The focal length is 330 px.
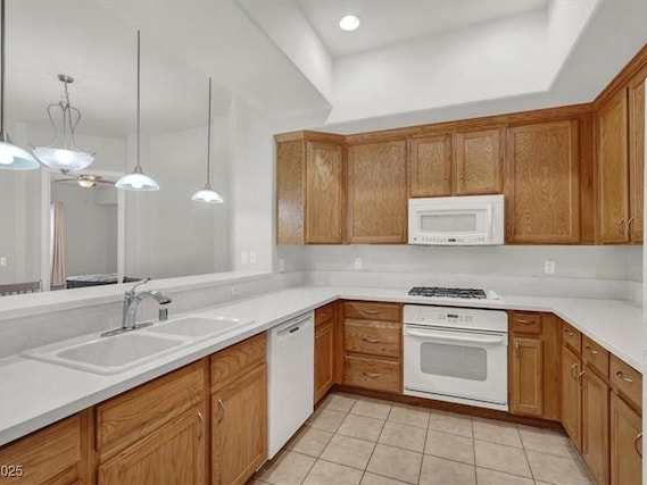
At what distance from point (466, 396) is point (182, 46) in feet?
10.3

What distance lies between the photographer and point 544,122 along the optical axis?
261 centimetres

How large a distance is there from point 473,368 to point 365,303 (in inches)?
37.6

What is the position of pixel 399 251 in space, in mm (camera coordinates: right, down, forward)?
(771, 93, 3312)

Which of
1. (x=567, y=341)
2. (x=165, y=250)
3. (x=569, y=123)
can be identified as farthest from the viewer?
(x=165, y=250)

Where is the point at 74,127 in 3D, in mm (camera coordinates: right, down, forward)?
(-3164, -1458, 4151)

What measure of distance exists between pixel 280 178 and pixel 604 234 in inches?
103

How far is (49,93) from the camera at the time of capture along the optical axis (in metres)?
3.42

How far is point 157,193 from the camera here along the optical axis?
15.2 feet

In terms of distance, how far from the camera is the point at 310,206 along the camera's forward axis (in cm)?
307

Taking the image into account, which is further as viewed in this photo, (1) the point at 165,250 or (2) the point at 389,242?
(1) the point at 165,250

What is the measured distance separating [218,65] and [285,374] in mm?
2102

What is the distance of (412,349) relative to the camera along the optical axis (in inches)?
105

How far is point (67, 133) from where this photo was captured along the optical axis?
4393mm

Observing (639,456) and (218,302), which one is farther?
(218,302)

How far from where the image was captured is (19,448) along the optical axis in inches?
32.9

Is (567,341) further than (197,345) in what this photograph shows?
Yes

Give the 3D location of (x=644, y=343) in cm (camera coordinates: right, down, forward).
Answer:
(93, 30, 96)

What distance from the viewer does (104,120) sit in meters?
4.17

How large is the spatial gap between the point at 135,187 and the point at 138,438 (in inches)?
90.9

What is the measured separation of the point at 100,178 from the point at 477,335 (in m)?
5.52

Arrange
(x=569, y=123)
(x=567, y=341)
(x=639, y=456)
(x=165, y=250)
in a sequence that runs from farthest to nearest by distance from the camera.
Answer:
(x=165, y=250), (x=569, y=123), (x=567, y=341), (x=639, y=456)

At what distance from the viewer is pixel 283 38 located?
209 cm
